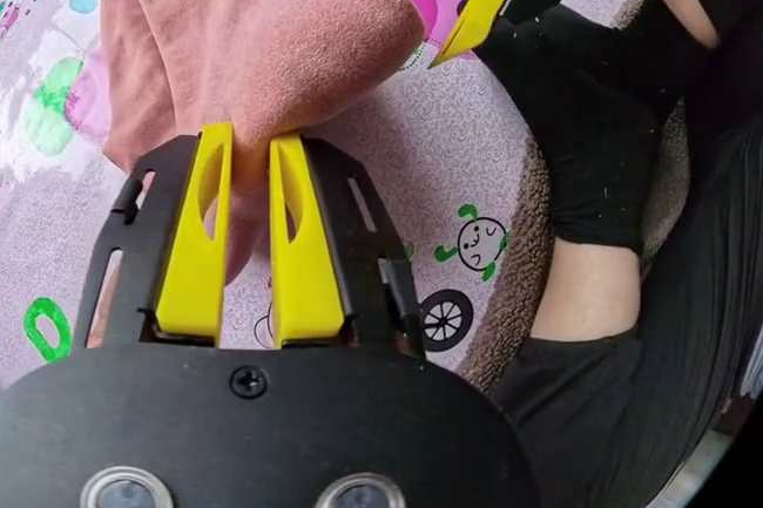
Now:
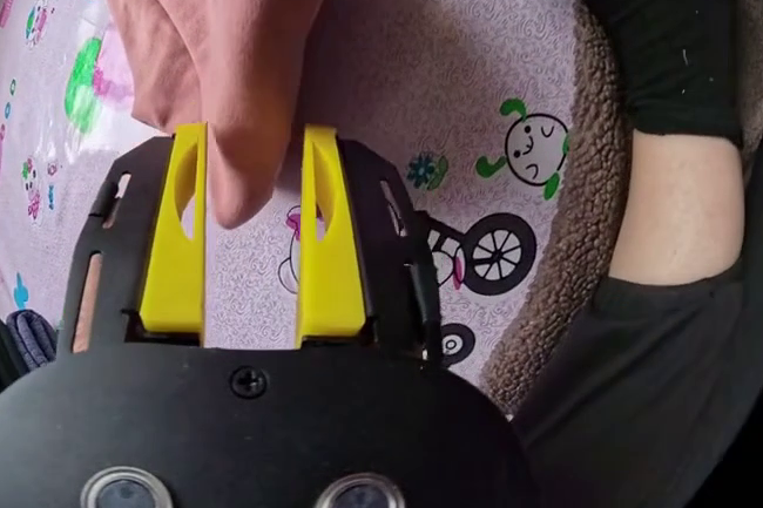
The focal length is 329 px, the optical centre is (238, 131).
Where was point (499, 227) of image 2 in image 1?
[446, 300]
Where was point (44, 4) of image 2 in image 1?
[17, 1]
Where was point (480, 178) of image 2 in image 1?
[437, 262]
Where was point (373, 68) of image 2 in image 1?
[365, 163]
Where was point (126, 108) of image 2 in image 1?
[98, 144]
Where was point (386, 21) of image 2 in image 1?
[382, 126]
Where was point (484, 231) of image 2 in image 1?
[434, 303]
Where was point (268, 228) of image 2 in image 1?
[249, 287]
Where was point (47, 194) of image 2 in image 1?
out of view
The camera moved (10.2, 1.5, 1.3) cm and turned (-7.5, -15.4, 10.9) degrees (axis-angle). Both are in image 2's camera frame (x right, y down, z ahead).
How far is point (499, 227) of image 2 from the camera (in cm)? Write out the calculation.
Match in image 1: (446, 300)
Lens distortion: too large to triangulate
Estimated depth ≈ 20.9 cm
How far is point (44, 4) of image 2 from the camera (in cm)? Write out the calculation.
Match in image 1: (17, 1)
Lens distortion: too large to triangulate
Estimated depth ≈ 74.7 cm
